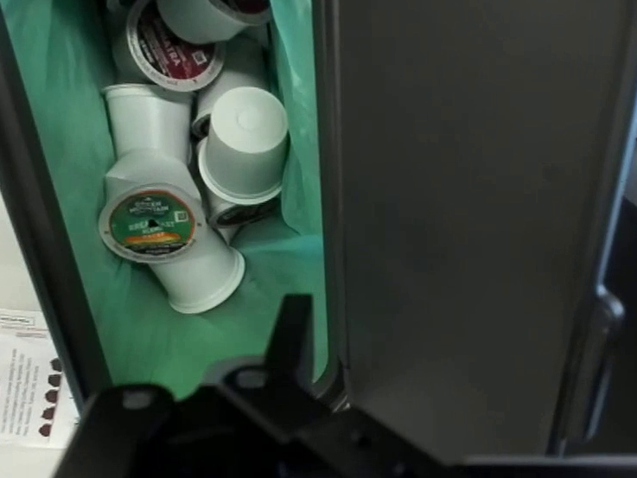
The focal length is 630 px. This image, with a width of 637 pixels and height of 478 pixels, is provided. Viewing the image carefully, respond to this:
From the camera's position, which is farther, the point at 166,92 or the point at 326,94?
the point at 166,92

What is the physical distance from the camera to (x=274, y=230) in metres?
0.342

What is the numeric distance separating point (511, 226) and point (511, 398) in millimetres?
55

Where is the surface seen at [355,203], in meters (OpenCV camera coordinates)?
(0.014, -0.013, 0.231)

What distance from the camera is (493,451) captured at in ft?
0.655

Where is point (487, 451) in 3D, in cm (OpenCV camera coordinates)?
(5.5, 7.0, 20.3)

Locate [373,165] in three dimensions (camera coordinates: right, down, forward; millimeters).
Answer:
(19, -25, 213)

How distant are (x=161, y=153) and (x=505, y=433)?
0.231 m

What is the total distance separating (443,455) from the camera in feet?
0.754

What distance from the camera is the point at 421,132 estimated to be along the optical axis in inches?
7.25

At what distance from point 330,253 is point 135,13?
155 millimetres

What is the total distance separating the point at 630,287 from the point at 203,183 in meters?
0.236

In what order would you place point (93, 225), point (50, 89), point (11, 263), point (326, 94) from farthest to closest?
1. point (11, 263)
2. point (93, 225)
3. point (50, 89)
4. point (326, 94)

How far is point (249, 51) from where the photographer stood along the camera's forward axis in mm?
358

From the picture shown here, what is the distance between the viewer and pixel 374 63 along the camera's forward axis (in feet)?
0.642

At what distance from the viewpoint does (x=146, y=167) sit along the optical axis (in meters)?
0.321

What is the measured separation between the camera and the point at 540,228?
0.501 ft

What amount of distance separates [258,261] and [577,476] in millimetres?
275

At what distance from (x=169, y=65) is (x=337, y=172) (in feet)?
0.444

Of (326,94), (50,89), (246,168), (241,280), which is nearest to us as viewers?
(326,94)

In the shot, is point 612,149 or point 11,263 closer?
point 612,149

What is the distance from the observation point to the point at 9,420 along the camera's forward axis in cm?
52.0
